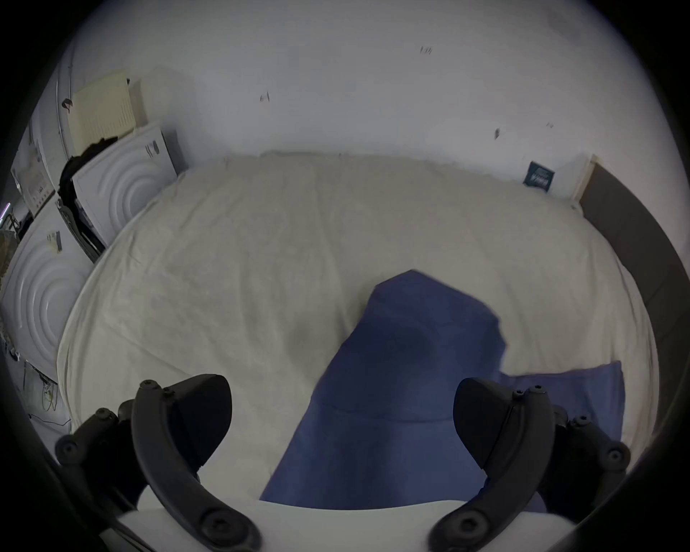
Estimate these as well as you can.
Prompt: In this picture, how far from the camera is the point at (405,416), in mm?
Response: 169

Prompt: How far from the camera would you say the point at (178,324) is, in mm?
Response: 236

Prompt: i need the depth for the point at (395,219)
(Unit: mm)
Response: 376

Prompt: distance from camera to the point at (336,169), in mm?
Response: 543

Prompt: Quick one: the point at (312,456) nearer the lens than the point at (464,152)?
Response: Yes.

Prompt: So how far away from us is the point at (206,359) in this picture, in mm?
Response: 208

